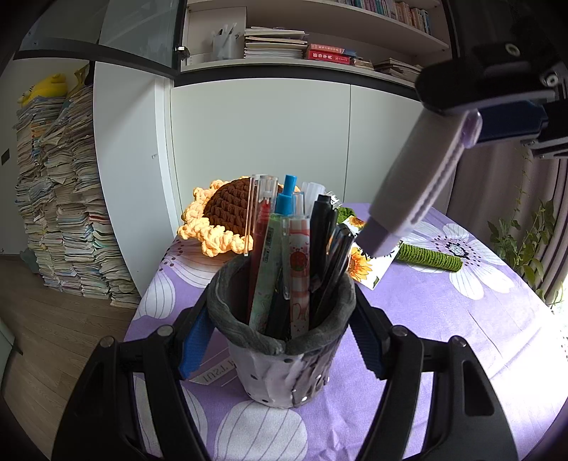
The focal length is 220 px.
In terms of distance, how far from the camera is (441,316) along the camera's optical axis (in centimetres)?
18.5

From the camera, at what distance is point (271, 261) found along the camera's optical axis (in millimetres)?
101

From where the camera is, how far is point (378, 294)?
0.748ft

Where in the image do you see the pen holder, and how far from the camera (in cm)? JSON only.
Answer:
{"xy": [280, 358], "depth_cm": 7.4}

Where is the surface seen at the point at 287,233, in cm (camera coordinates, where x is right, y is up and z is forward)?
(0.1, -0.1, 9.8)

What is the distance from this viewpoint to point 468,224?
0.697 meters

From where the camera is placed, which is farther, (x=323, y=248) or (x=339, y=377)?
(x=339, y=377)

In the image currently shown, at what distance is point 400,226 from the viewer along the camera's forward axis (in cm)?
6.8

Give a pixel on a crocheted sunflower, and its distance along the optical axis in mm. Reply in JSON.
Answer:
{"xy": [220, 220], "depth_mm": 270}

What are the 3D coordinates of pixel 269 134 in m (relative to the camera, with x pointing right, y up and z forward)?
(-0.044, 0.275, 0.572)

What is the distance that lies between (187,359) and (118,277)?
961mm

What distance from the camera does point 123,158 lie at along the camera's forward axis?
468mm

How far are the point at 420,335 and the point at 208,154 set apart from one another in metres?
0.631

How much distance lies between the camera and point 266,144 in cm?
58.5

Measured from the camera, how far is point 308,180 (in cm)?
65.4

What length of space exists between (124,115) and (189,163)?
0.847 feet

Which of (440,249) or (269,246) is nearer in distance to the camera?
(269,246)

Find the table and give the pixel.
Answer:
[472, 319]

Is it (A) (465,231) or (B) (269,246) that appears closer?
(B) (269,246)

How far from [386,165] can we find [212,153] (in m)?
0.561
